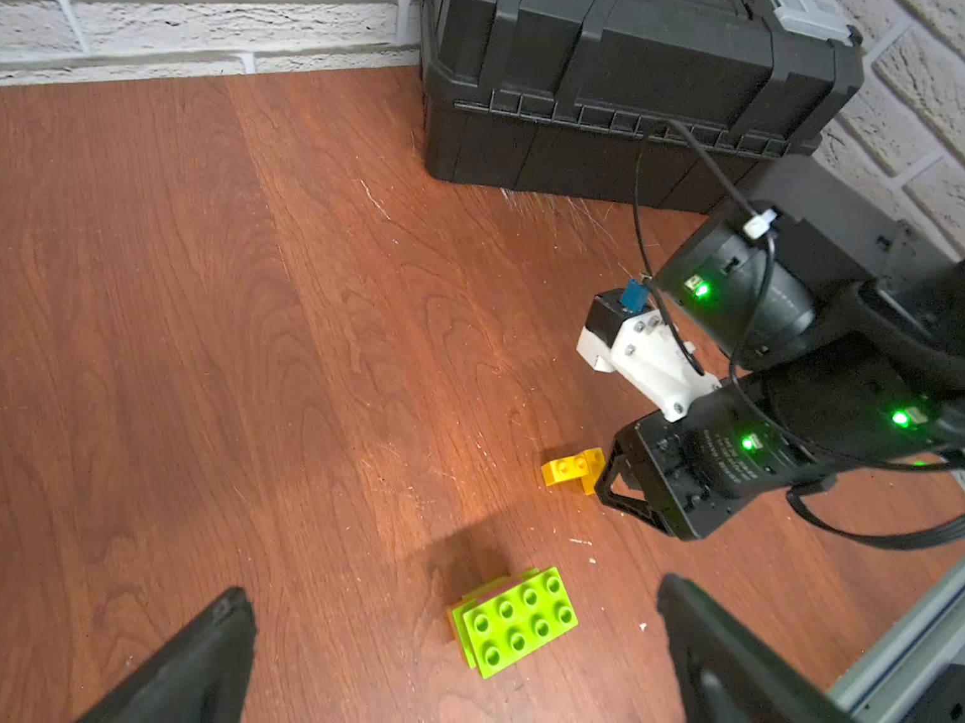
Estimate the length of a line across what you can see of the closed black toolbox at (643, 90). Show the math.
Real span ~ 40.9 cm
Opposite edges: (423, 90), (858, 90)
Span in pixels = 858 - 423 = 435 px
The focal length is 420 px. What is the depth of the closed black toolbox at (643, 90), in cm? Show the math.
Depth = focal length * real span / span in pixels = 420 * 40.9 / 435 = 39.5 cm
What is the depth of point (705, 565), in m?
0.354
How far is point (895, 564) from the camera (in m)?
0.398
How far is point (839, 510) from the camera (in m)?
0.408
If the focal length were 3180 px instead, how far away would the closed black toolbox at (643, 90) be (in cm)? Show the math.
Depth = focal length * real span / span in pixels = 3180 * 40.9 / 435 = 299.0 cm
